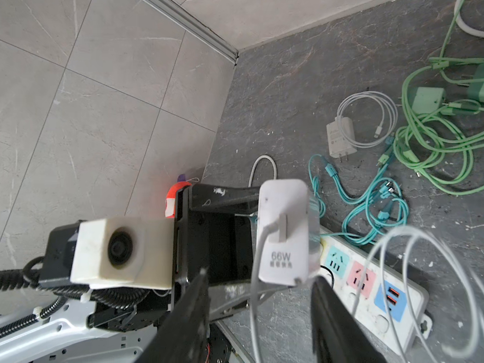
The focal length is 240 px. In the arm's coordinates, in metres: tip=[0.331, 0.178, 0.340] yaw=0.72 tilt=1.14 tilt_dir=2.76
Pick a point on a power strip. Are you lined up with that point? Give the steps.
Power strip: at (342, 259)
Where the gripper would land if it went straight down: (304, 284)
Offset right in the picture ≈ -0.114 m (as if seen from straight overhead; perspective puts the point's pixel right of the landing spot)
Offset up in the picture ≈ 0.029 m
Picture right, in the arm's axes = (cos(yaw), sin(yaw)) = (cos(0.72), sin(0.72)) = (0.752, 0.659)
Picture up, in the arm's axes = (-sin(yaw), cos(yaw)) = (-0.659, 0.752)
Move = offset right × picture right + offset up × picture up = -0.114 × (0.752, 0.659) + 0.029 × (-0.659, 0.752) = (-0.105, -0.053) m
Target = tip + move = (0.331, 0.178) + (-0.105, -0.053) = (0.226, 0.125) m
Length of the move = √((-0.105)² + (-0.053)²) = 0.118 m
Lined up (within 0.02 m)? 0.118 ≥ 0.02, so no
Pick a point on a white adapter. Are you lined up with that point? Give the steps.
White adapter: at (287, 207)
Where the gripper would land if it went straight down: (304, 284)
Offset right in the picture ≈ -0.003 m
Offset up in the picture ≈ 0.035 m
Picture right, in the arm's axes = (cos(yaw), sin(yaw)) = (cos(0.72), sin(0.72)) = (0.752, 0.659)
Picture up, in the arm's axes = (-sin(yaw), cos(yaw)) = (-0.659, 0.752)
Move = offset right × picture right + offset up × picture up = -0.003 × (0.752, 0.659) + 0.035 × (-0.659, 0.752) = (-0.025, 0.024) m
Target = tip + move = (0.331, 0.178) + (-0.025, 0.024) = (0.306, 0.202) m
Length of the move = √((-0.025)² + 0.024²) = 0.035 m
Lined up (within 0.02 m)? 0.035 ≥ 0.02, so no
